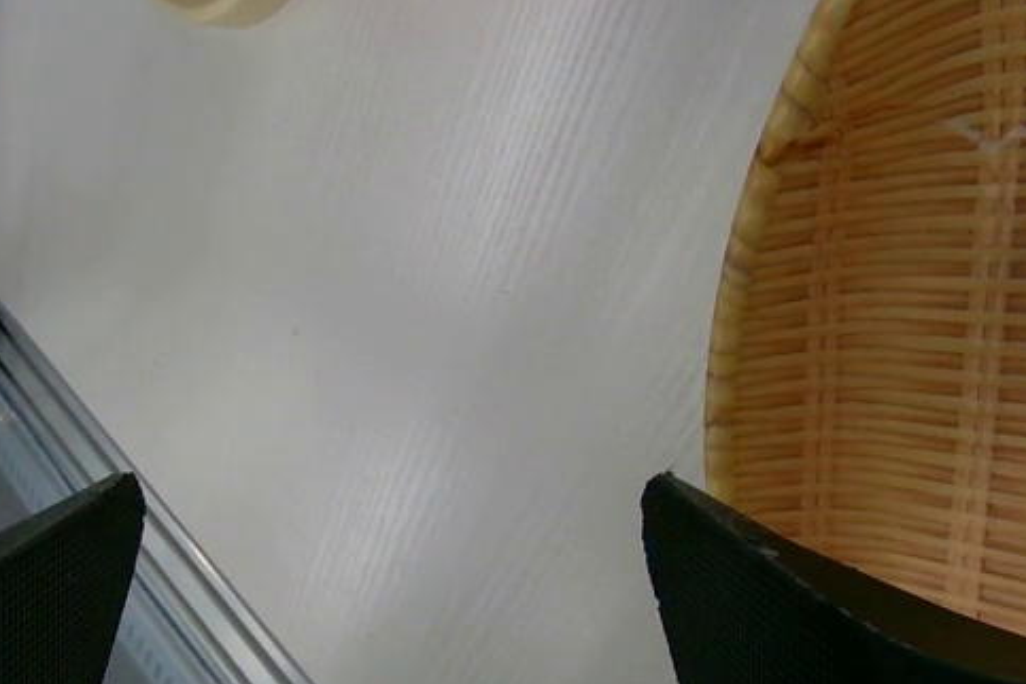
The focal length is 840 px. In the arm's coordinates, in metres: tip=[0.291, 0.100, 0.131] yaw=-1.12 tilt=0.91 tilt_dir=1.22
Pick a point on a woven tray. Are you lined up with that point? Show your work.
Woven tray: pixel (897, 396)
Where the gripper would land if lowered vertically: (673, 366)
Offset right in the picture ≈ 0.058 m
Offset up in the picture ≈ 0.005 m (measured in the arm's xy plane; from this camera angle, the point appears below the landing spot)
Picture right, in the arm's axes = (cos(yaw), sin(yaw)) = (cos(-1.12), sin(-1.12)) = (0.436, -0.900)
Picture up, in the arm's axes = (-sin(yaw), cos(yaw)) = (0.900, 0.436)
Move = offset right × picture right + offset up × picture up = 0.058 × (0.436, -0.900) + 0.005 × (0.900, 0.436) = (0.030, -0.050) m
Target = tip + move = (0.291, 0.100) + (0.030, -0.050) = (0.321, 0.050) m
Length of the move = √(0.030² + (-0.050)²) = 0.058 m
Lined up (within 0.02 m)? 0.058 ≥ 0.02, so no
